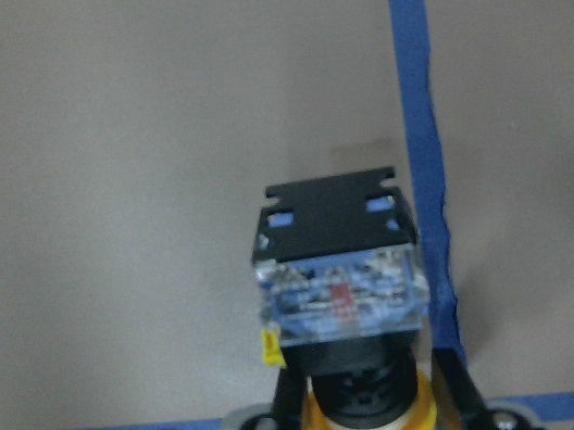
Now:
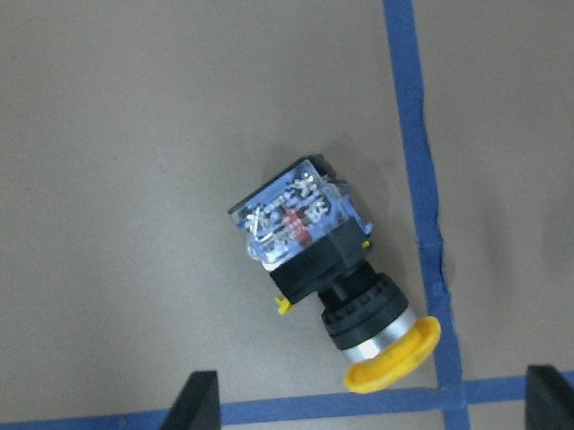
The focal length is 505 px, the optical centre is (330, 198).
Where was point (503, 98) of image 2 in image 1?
[527, 59]
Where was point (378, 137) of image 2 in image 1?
[371, 108]
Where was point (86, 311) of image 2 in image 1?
[27, 313]
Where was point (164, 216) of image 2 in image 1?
[114, 204]
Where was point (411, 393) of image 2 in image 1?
hidden
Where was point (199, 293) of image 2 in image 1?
[158, 295]
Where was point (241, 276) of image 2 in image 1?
[207, 275]
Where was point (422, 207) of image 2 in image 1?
[424, 195]
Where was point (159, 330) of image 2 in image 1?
[112, 337]
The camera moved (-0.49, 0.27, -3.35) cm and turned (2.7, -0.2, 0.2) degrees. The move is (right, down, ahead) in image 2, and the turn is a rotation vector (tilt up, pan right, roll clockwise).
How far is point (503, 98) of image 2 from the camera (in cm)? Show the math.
Match in image 1: (527, 59)
Lens distortion: small
Without the rotation = (527, 59) rotated by (-2.7, 0.2, -0.2) degrees = (526, 83)
Disparity in x = 526 - 503 = 23 px
Pixels from centre = 526 - 330 = 196 px
Depth = (focal length × move right - pixels from centre × move ahead) / disparity = (505 × (-0.49) - 196 × (-3.35)) / 23 = (-247.45 - (-656.6)) / 23 = 409.15 / 23 = 17.8 cm
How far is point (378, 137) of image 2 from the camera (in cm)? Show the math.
Match in image 1: (371, 108)
Lens distortion: small
Without the rotation = (371, 108) rotated by (-2.7, 0.2, -0.2) degrees = (372, 132)
Disparity in x = 372 - 378 = -6 px, too small to triangulate
Depth ≈ 18.2 cm
